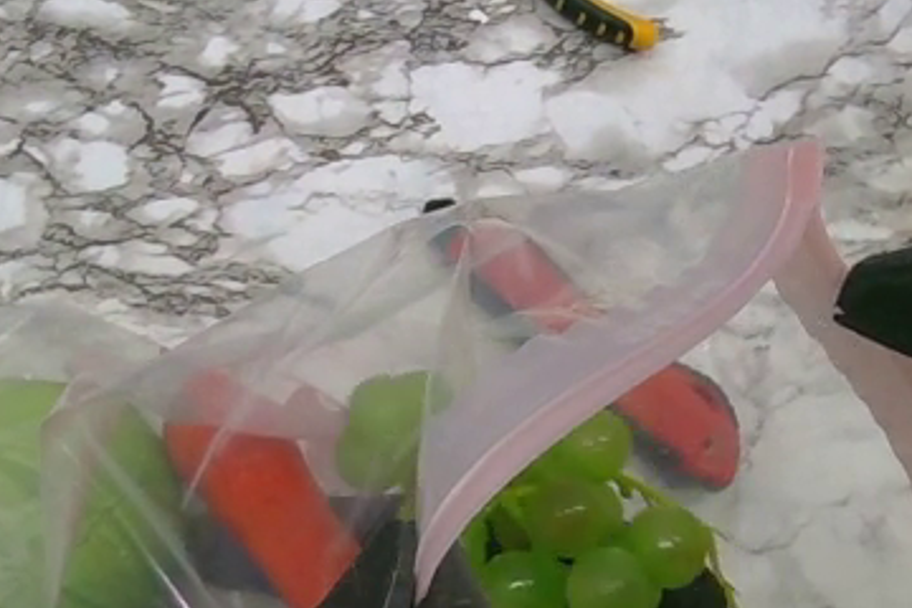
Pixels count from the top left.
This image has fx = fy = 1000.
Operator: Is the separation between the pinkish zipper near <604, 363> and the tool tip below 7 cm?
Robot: Yes.
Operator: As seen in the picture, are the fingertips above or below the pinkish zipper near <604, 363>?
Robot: Below.
